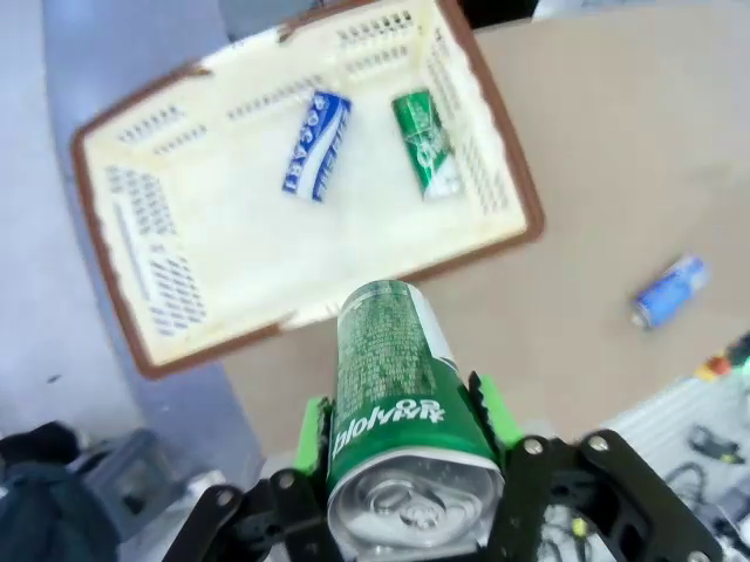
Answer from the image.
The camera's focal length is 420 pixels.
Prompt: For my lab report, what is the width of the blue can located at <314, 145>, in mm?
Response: It's about 47 mm across.

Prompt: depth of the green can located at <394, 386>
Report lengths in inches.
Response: Approximately 5 in.

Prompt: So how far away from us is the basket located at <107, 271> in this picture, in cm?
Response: The basket located at <107, 271> sits about 33 cm away.

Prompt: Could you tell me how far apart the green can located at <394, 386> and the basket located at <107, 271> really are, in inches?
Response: Roughly 13 in.

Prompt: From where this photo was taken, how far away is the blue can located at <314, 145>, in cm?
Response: It's roughly 47 cm from the lens.

